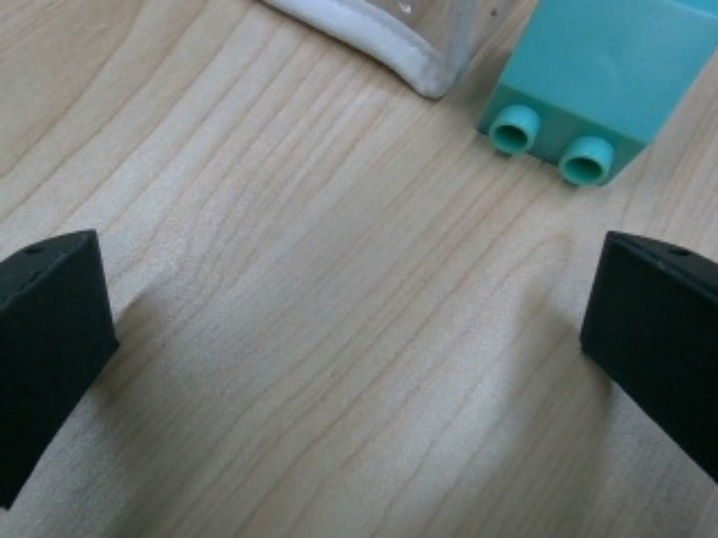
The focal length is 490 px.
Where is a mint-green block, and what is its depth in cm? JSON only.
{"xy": [611, 54], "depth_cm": 9.1}
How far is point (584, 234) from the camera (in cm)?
10.4
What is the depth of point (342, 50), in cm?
12.2
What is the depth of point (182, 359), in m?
0.093
